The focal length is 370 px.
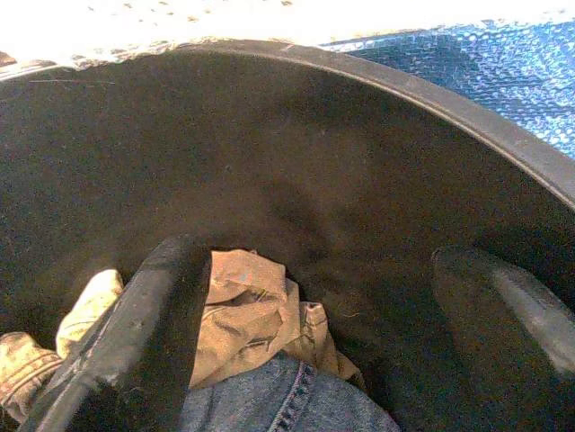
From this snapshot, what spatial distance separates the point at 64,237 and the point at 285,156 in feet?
0.497

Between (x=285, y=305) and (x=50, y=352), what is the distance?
139mm

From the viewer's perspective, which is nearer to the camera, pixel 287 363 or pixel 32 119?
pixel 32 119

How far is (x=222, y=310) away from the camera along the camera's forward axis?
0.219m

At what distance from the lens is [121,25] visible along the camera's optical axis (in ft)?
0.445

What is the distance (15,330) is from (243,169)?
0.178 metres

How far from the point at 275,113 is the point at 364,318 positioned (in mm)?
129

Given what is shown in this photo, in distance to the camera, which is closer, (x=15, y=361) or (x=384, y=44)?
(x=384, y=44)

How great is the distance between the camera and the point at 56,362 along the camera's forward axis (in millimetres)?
205

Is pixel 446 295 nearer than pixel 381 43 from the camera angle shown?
Yes

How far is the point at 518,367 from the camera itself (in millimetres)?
67

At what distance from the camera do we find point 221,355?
212 millimetres

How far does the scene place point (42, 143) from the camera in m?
0.182

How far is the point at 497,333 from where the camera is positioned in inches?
2.86

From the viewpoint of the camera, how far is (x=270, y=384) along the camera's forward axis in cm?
20.9

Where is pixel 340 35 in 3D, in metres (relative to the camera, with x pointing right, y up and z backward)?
(0.017, 0.064, -0.132)

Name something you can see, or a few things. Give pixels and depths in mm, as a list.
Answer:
- crumpled tan garment (247,315): 220 mm

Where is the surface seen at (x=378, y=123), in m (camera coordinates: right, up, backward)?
(0.028, 0.030, -0.122)
